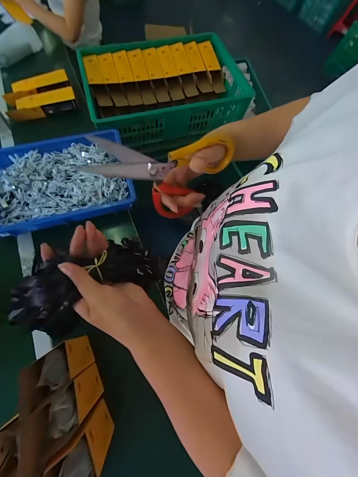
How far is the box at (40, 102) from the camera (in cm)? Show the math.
Edges: (7, 113), (75, 97)
True size ≈ 26.1 cm
Size in pixels = √((75 - 7)² + (113 - 97)²) = 70 px
Focal length ≈ 210 px
Depth = focal length · true size / size in pixels = 210 · 26.1 / 70 = 78.3 cm
